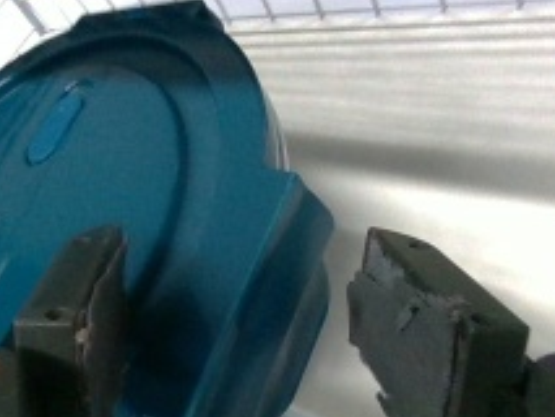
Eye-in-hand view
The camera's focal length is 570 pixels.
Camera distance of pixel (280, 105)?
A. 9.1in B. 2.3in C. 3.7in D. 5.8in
A
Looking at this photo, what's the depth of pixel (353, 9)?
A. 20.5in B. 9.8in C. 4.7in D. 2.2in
B
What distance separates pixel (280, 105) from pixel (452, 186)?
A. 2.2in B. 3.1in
B
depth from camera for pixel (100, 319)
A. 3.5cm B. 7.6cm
B
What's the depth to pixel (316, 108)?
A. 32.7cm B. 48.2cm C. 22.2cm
C
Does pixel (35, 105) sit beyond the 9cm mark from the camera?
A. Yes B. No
A
